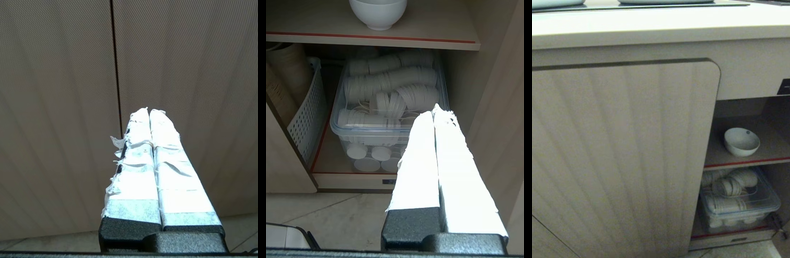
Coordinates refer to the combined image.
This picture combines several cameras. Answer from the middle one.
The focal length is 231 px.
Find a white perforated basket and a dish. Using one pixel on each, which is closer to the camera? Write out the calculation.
White perforated basket: pixel (308, 108), depth ≈ 67.6 cm
Dish: pixel (378, 13), depth ≈ 42.3 cm
Compare the depths: 42.3 < 67.6
Closer to the camera: dish
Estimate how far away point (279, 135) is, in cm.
48.6
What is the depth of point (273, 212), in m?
0.707
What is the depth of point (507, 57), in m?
0.335
